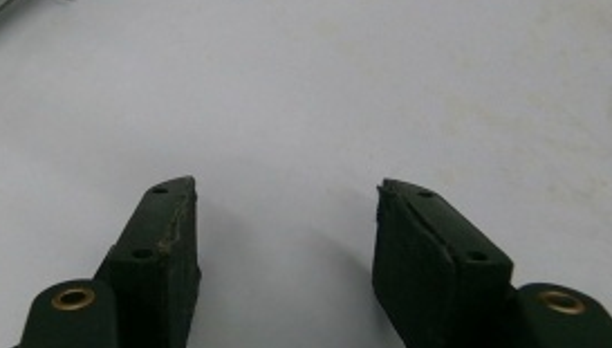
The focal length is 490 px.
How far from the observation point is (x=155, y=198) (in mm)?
86

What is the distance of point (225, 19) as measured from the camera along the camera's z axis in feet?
0.514

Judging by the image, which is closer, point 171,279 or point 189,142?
point 171,279

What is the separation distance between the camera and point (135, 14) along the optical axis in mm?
153

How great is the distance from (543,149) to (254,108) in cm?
8.0

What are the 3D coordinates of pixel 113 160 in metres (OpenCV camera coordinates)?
(-0.050, -0.004, 0.122)

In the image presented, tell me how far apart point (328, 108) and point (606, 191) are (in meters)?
0.075

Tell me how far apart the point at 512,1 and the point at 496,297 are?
14.0cm

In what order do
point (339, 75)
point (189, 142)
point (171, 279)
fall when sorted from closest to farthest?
point (171, 279)
point (189, 142)
point (339, 75)

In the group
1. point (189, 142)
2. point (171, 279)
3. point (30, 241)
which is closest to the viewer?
point (171, 279)

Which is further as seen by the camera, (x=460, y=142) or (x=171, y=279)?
(x=460, y=142)

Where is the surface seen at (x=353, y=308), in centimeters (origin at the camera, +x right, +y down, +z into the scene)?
(1.0, 3.0, 10.9)

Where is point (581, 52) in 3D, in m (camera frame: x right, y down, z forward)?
(0.086, -0.038, 0.167)

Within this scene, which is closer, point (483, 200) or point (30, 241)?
point (30, 241)

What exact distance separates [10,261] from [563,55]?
0.170m

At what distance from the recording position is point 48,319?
5.6cm

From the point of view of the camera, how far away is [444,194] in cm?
12.9

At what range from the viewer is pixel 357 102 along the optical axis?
144 mm

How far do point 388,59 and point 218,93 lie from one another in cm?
5.4

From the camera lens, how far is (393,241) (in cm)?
9.0

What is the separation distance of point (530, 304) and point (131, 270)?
0.053m

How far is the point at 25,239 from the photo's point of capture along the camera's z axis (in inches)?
4.18

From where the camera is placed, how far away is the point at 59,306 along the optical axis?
5.9cm
